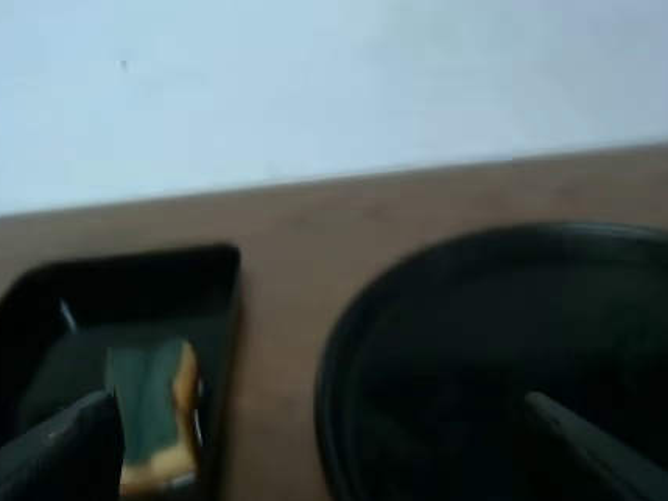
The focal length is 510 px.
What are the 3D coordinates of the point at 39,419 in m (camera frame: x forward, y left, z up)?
(0.325, 0.194, -0.111)

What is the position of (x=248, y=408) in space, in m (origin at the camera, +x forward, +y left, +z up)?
(0.318, 0.054, -0.099)

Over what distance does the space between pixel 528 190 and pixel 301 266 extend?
0.260m

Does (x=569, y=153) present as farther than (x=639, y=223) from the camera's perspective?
Yes

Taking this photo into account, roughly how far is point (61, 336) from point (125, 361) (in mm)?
113

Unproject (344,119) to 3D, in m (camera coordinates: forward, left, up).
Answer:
(0.577, -0.012, 0.150)

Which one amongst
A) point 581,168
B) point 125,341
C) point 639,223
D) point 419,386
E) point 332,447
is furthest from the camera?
point 581,168

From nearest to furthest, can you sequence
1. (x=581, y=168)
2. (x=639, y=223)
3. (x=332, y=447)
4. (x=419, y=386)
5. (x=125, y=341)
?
(x=332, y=447) → (x=419, y=386) → (x=125, y=341) → (x=639, y=223) → (x=581, y=168)

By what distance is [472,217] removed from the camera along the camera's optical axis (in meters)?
0.502

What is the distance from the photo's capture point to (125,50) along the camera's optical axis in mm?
531

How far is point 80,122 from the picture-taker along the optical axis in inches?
22.42

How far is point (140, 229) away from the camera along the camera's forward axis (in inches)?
21.73

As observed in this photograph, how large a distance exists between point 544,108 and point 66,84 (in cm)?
54.2

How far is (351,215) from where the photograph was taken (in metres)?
0.528

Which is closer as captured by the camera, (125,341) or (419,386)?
(419,386)

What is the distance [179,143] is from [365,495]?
456 mm

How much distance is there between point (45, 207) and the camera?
2.052ft

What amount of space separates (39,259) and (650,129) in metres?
0.707

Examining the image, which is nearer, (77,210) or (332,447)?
(332,447)

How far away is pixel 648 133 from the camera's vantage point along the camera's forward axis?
2.000 feet

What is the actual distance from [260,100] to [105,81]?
17.4 centimetres

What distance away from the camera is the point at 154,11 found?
0.511 meters

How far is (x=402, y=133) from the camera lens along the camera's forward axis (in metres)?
0.590
